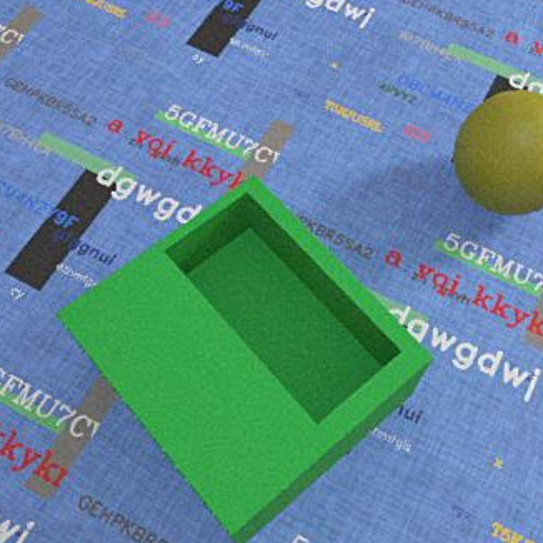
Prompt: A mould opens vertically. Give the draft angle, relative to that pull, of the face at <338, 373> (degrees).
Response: 90

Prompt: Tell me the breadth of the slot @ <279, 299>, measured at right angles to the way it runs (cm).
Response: 4.9

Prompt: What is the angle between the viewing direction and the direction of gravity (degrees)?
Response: 26

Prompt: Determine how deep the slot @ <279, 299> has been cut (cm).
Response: 3.5

